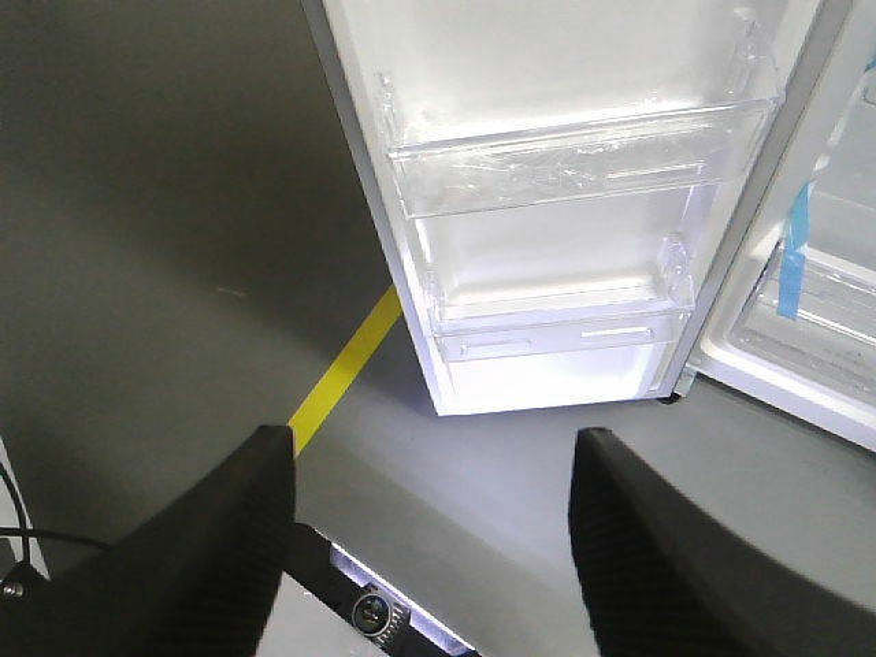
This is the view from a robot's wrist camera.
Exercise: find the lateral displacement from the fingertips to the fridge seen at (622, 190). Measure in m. 0.147m to the right
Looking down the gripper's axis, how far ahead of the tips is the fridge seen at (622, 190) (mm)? around 419mm
